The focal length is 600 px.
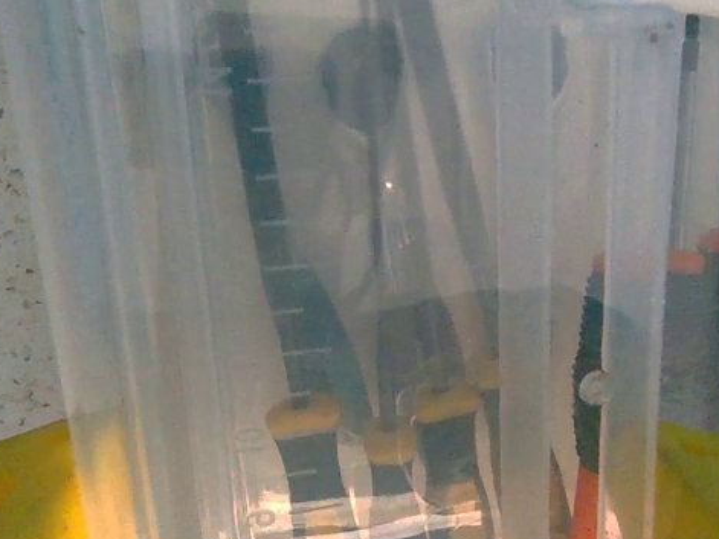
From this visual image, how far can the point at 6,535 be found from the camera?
0.065m

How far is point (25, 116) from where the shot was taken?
161 millimetres

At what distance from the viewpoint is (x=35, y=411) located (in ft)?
0.596

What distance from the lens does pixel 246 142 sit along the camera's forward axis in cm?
11.7

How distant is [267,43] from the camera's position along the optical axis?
11.5cm

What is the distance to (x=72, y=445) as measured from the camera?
0.080 m

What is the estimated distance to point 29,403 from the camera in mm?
181

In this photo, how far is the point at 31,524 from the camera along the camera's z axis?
6.9 cm

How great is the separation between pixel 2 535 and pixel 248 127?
78 mm

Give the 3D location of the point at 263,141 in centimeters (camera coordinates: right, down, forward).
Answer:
(-1.9, -2.6, 11.7)

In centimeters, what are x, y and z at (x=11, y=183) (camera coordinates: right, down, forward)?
(-9.8, -2.4, 16.6)

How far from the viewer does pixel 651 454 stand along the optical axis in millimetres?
84

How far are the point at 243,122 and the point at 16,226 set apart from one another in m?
0.093

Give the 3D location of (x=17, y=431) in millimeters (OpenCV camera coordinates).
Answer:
(-102, 48, 181)
